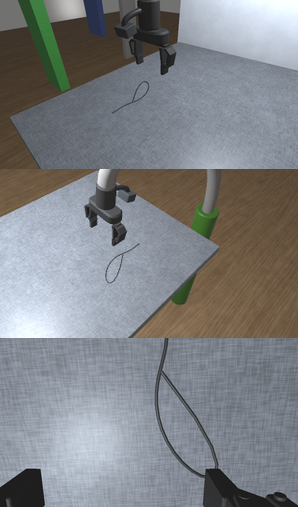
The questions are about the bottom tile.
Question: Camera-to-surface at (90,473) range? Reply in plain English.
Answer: From the lens, the surface at (90,473) is about 9.4in away.

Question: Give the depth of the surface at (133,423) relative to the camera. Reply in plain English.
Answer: Looking through the camera, the surface at (133,423) is about 8.7in away.

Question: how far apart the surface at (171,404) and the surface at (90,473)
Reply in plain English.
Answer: The straight-line distance between the surface at (171,404) and the surface at (90,473) is 4.6in.

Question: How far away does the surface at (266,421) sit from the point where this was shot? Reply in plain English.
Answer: Looking through the camera, the surface at (266,421) is about 8.7in away.

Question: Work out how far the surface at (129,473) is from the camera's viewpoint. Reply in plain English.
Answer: The surface at (129,473) appears at a camera distance of 9.4in.

